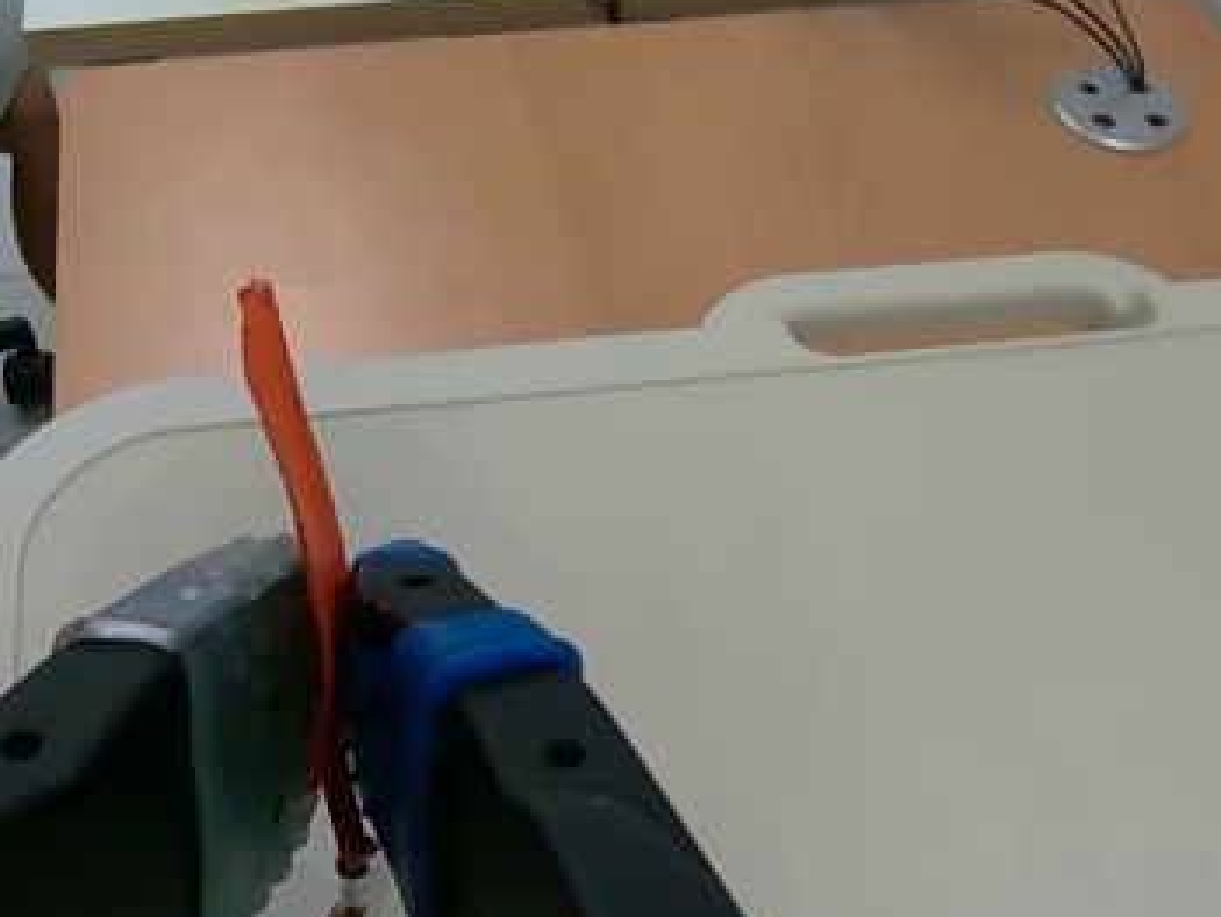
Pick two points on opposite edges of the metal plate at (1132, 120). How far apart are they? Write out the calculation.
Actual size ≈ 7.5 cm
Edge pixels: (1054, 91), (1188, 131)
Apparent size = √((1188 − 1054)² + (131 − 91)²) = 140 px
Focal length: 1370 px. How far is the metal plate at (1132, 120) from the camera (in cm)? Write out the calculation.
Distance from the camera = focal length × actual size / apparent size = 1370 × 7.5 / 140 = 73.4 cm
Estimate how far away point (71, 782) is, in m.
0.084
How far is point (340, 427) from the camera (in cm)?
34.0
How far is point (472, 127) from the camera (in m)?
0.748
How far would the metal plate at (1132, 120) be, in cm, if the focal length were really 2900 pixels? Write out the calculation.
Distance from the camera = focal length × actual size / apparent size = 2900 × 7.5 / 140 = 155.4 cm
